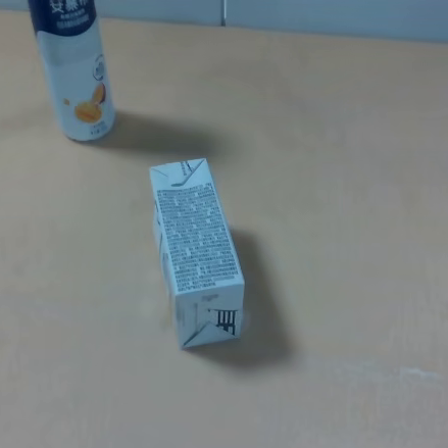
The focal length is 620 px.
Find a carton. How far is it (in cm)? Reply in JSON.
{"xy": [202, 270], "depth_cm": 36.3}
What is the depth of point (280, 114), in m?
0.552
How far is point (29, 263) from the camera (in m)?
0.450
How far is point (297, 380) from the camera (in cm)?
38.6
